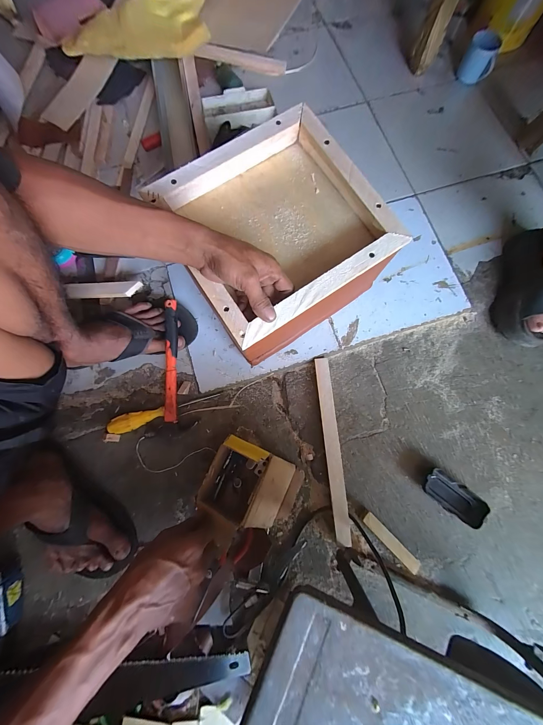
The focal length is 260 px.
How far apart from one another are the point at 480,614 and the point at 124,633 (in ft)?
1.74

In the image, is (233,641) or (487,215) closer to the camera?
(233,641)

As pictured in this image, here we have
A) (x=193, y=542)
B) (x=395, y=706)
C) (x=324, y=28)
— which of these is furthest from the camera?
(x=324, y=28)

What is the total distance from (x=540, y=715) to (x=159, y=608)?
1.145ft

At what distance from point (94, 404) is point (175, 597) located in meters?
0.37

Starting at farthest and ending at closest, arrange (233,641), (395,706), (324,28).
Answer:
1. (324,28)
2. (233,641)
3. (395,706)

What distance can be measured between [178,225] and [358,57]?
91.7cm

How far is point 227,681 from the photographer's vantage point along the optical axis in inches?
15.49

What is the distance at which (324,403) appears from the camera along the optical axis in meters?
0.49

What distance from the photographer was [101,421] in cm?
49.9

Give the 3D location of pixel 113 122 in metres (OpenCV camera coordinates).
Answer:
(-0.377, -0.575, 0.613)

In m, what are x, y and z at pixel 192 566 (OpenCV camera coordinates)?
(-0.093, 0.240, 0.302)

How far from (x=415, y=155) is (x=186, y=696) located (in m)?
1.15

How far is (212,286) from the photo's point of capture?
0.35 metres

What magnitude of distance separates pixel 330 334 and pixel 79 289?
20.00 inches

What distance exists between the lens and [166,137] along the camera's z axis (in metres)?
0.62

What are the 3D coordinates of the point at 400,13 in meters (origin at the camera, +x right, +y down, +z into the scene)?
(0.386, -1.041, 0.765)

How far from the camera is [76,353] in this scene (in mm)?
425

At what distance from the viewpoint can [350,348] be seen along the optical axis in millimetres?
537

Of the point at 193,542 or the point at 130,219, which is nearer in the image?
the point at 130,219

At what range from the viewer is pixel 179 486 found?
47.8 centimetres

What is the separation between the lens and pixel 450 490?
18.29 inches

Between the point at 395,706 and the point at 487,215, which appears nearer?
the point at 395,706
